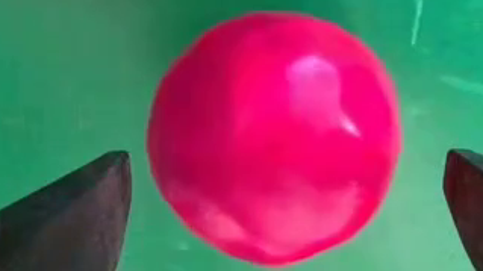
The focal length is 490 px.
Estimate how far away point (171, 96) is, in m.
0.130
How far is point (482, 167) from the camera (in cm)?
9.4
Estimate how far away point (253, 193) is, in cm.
12.0
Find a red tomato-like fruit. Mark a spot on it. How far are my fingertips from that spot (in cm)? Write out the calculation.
Where the fingertips would meet: pixel (299, 169), depth ≈ 10.9 cm
Red tomato-like fruit: pixel (276, 132), depth ≈ 11.8 cm
Ahead = object depth - fingertip depth = 11.8 - 10.9 = 0.9 cm
Right of the fingertips ≈ -0.5 cm
Down from the fingertips ≈ -0.7 cm
Straight-line distance = √(ahead² + right² + down²) = √(0.9² + (-0.5)² + (-0.7)²) = 1.2 cm
